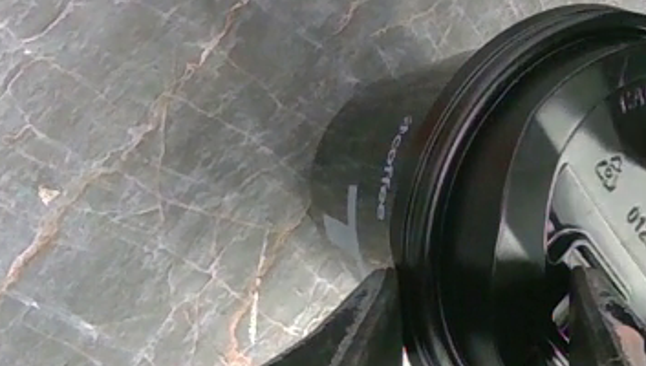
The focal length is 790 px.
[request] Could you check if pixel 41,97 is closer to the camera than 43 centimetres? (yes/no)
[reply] Yes
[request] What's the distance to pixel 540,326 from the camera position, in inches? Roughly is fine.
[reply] 5 inches
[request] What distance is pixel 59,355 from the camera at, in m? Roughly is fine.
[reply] 0.22 metres
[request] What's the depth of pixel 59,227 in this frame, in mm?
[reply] 215 millimetres
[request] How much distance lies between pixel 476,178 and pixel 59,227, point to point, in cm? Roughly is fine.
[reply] 12 centimetres
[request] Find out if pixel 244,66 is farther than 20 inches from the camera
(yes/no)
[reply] No
